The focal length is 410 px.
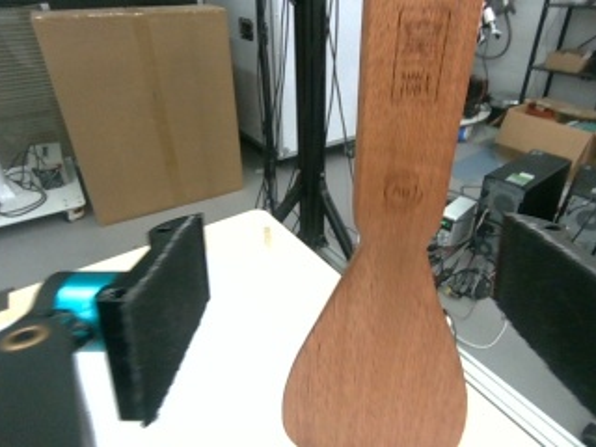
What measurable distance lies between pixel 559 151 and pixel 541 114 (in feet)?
1.14

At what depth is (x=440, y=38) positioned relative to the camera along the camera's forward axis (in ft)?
0.33

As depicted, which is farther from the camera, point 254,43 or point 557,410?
point 254,43

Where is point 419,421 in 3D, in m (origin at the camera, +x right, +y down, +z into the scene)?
(0.044, 0.072, 0.145)

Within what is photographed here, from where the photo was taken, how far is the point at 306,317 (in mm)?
534

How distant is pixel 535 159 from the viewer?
1593mm

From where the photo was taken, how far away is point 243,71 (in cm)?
223.4

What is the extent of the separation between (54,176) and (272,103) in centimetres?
126.9

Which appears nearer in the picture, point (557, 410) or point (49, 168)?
point (557, 410)

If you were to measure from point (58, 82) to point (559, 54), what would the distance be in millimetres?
2706

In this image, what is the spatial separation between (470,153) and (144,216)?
193.0 centimetres

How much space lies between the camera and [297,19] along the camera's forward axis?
4.134 feet

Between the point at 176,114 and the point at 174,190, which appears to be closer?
the point at 176,114

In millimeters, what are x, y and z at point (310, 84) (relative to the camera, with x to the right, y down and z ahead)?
(41, -458, 1333)

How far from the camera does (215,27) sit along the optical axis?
1731 mm

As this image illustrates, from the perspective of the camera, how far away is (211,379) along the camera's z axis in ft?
1.50

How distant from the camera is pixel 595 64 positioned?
227.0cm
